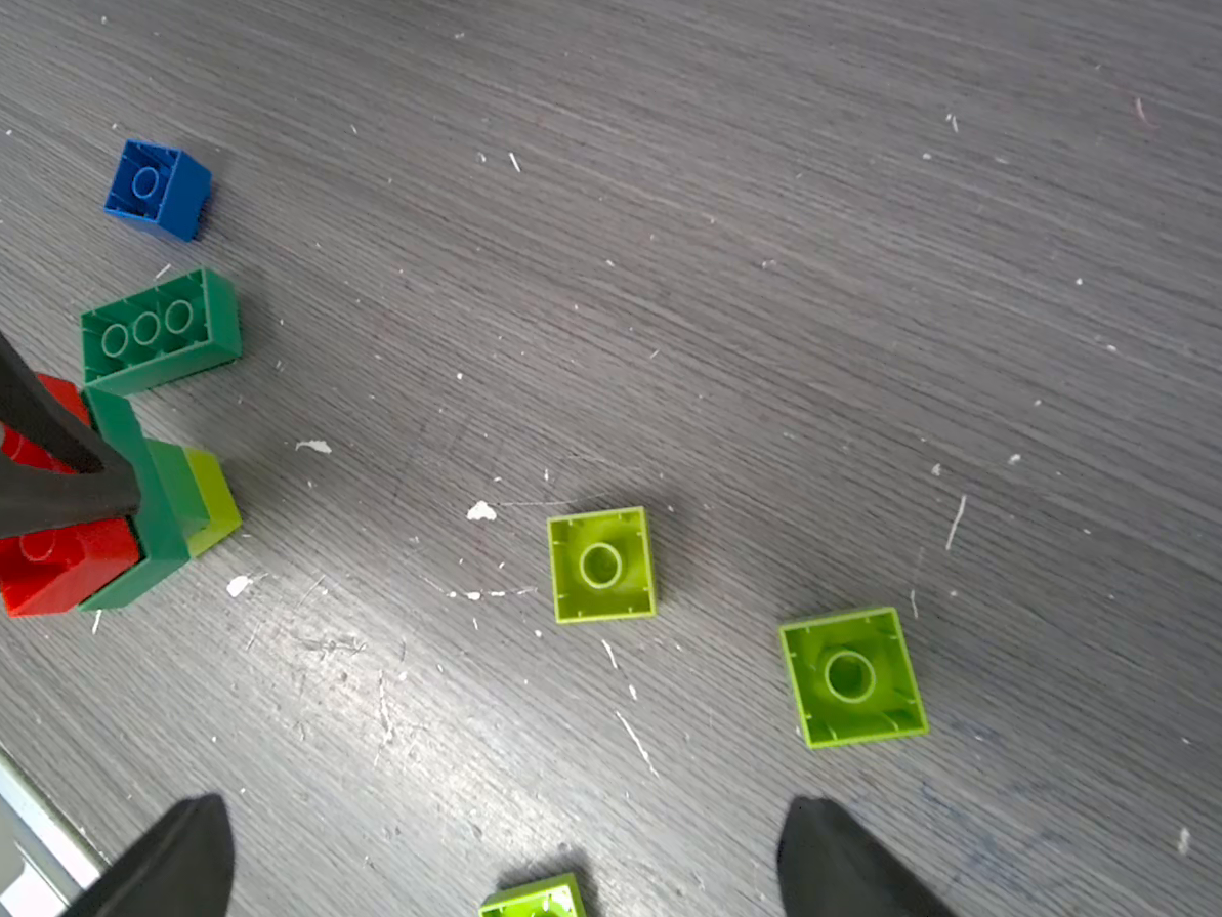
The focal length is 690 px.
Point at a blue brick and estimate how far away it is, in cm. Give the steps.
Pixel: (161, 183)
Edges: (116, 174), (202, 203)
Size in pixels = √((202 − 116)² + (203 − 174)²) = 91 px
Real size ≈ 4.1 cm
Distance = focal length × real size ÷ size in pixels = 690 × 4.1 ÷ 91 = 31.1 cm
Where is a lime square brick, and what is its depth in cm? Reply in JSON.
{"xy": [857, 700], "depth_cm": 19.2}
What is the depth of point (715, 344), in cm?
23.9
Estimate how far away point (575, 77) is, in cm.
26.9
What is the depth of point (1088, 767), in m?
0.19
